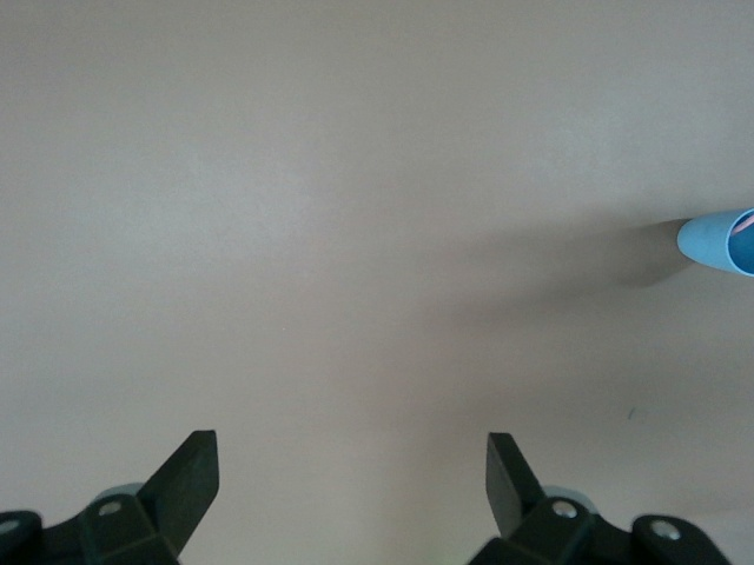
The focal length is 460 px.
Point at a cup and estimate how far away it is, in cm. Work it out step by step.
Location: (718, 241)
Opposite edges: (715, 213), (715, 267)
Span in pixels = 267 − 213 = 54 px
Real span ≈ 6.6 cm
Distance from the camera = focal length × real span / span in pixels = 460 × 6.6 / 54 = 56.2 cm
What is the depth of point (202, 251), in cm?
60.3
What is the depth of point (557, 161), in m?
0.59
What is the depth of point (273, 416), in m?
0.64
